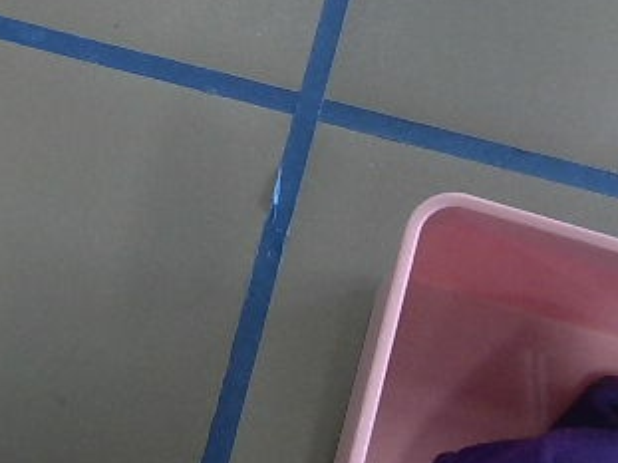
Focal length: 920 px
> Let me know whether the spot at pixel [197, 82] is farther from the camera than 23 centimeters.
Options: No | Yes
Yes
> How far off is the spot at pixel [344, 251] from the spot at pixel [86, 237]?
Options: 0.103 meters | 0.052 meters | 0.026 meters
0.103 meters
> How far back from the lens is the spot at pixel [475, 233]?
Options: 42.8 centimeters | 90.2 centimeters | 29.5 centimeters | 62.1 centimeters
29.5 centimeters
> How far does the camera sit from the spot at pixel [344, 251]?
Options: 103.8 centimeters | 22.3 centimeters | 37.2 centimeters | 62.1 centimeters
37.2 centimeters
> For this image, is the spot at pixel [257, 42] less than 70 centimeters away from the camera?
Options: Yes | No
Yes
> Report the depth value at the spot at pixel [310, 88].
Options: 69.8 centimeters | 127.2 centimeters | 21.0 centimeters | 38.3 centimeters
38.3 centimeters
